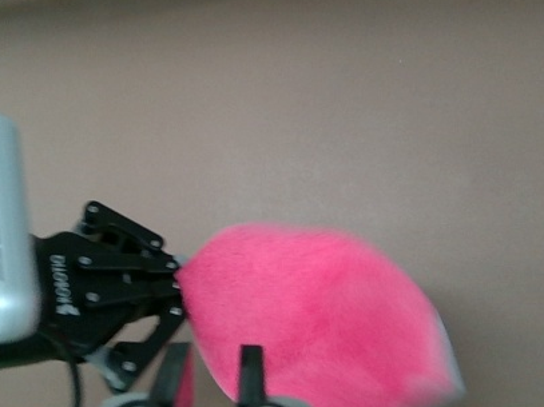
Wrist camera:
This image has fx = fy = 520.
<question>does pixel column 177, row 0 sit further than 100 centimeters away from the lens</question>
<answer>Nope</answer>
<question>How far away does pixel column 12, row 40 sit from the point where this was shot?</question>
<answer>74.3 centimeters</answer>
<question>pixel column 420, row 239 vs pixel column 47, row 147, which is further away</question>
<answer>Pixel column 47, row 147</answer>
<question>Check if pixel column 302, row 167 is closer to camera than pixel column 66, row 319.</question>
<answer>Nope</answer>
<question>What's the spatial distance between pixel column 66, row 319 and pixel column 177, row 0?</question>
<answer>50.4 centimeters</answer>
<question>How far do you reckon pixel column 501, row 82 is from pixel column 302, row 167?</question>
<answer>23.0 centimeters</answer>
